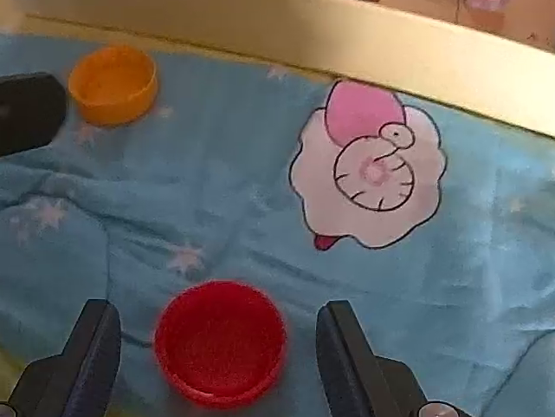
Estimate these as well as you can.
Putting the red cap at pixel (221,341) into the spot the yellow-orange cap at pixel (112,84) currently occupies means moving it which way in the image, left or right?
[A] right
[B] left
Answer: B
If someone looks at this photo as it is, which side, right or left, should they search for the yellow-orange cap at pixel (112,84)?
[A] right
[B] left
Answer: B
